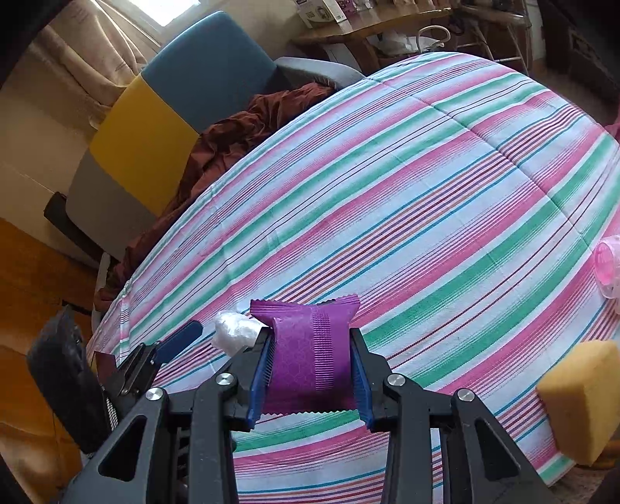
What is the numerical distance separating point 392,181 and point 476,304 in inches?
5.46

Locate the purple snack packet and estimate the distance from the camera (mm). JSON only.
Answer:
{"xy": [306, 349], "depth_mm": 97}

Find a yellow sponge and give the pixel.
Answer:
[581, 403]

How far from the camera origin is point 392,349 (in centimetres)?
15.8

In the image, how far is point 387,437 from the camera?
0.132m

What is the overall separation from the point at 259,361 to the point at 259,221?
0.728 ft

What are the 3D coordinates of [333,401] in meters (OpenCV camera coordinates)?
(0.011, 0.057, 0.092)

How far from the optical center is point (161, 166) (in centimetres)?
73.2

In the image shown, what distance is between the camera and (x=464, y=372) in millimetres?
125

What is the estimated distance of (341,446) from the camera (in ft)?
0.471

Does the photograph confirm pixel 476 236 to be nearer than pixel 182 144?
Yes

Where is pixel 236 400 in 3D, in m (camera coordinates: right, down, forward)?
(-0.024, 0.043, 0.068)

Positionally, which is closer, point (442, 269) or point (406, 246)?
point (442, 269)

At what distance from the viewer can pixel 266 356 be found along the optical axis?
0.301 ft

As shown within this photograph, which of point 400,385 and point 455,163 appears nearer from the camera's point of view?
point 400,385

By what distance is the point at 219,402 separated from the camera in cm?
6.2

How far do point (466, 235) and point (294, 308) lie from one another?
0.491ft

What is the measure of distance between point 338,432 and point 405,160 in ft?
0.843

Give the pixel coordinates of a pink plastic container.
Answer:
[607,268]

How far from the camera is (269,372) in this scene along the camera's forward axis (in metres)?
0.092
